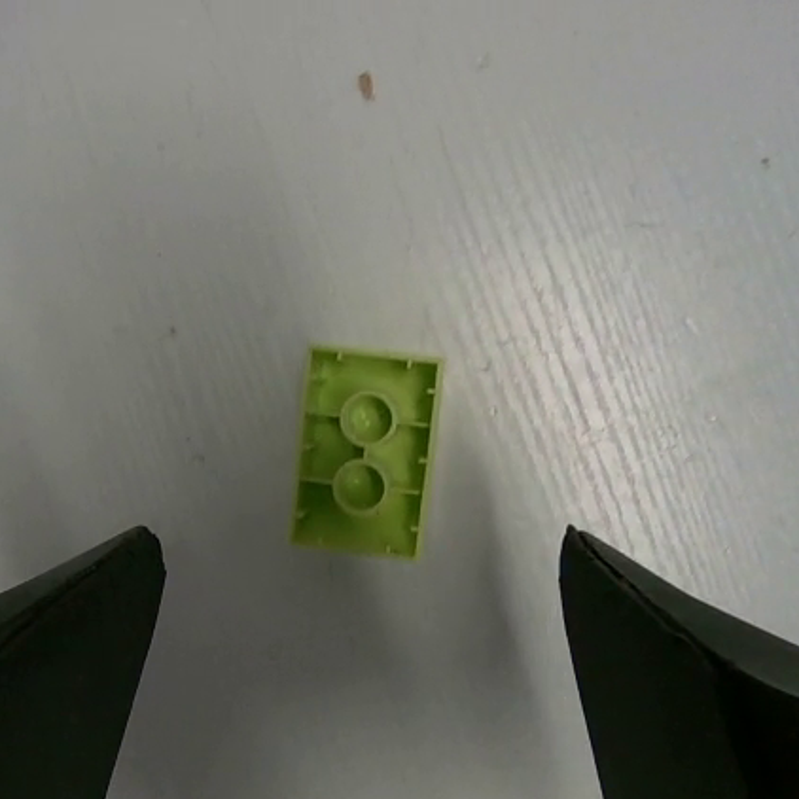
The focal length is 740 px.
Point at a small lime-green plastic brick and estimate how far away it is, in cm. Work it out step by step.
Position in the image: (372, 406)
Edge pixels: (355, 552), (376, 354)
Apparent span = sqrt((376 - 355)^2 + (552 - 354)^2) = 199 px
Actual span: about 4.7 cm
Depth = focal length * actual span / apparent span = 740 * 4.7 / 199 = 17.5 cm
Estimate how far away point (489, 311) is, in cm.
18.9
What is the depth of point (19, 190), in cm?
19.2
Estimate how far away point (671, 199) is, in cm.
18.5
